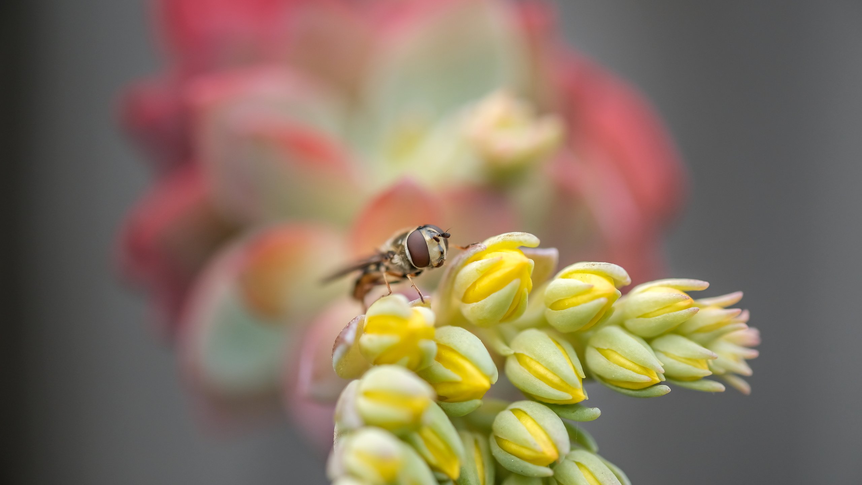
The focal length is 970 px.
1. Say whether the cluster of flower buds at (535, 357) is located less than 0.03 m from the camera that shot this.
No
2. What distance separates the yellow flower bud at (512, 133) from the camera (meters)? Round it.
From where the picture was taken, the yellow flower bud at (512, 133) is about 0.09 m away.
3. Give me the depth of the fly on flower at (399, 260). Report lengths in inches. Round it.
Seen from the camera, the fly on flower at (399, 260) lies at a depth of 2 in.
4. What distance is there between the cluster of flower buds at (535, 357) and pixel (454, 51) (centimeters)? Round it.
Straight-line distance, the cluster of flower buds at (535, 357) to pixel (454, 51): 5 cm.
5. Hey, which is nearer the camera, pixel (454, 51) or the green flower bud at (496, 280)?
Comparing how far pixel (454, 51) and the green flower bud at (496, 280) are from the camera, the nearer is the green flower bud at (496, 280).
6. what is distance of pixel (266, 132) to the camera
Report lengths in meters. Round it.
The camera is separated from pixel (266, 132) by 0.09 m.
